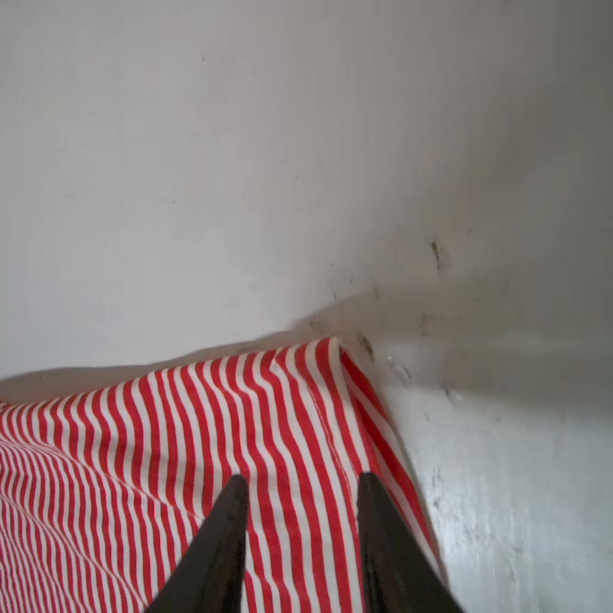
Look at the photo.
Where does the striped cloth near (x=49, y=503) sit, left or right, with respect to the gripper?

left

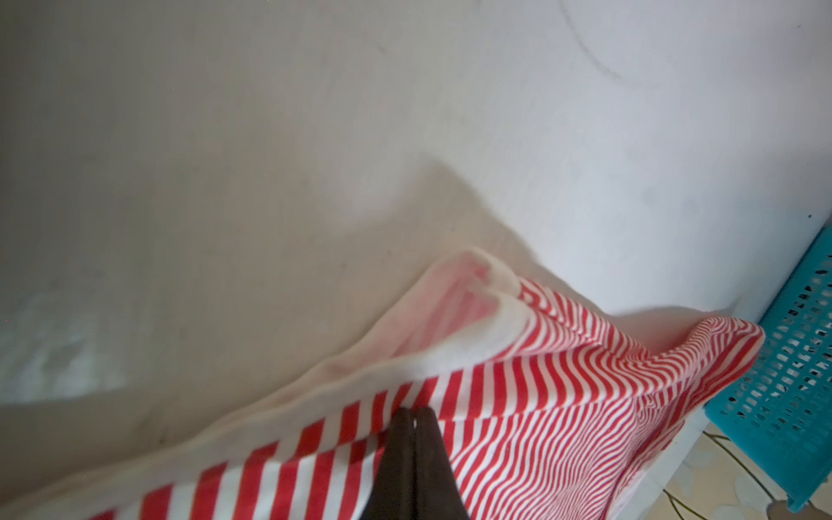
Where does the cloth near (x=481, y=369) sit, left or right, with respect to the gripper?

right

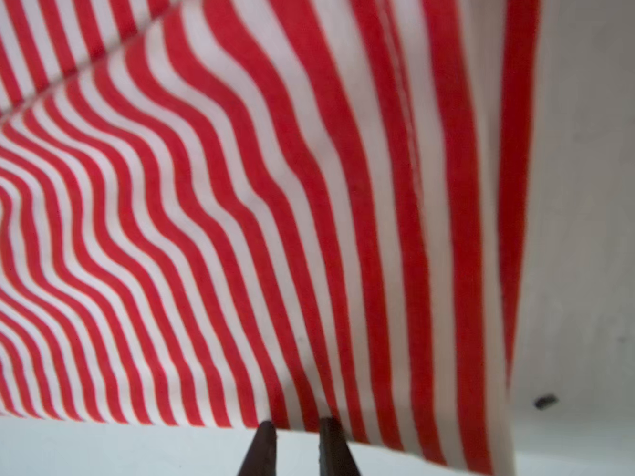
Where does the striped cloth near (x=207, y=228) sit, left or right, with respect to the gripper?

left

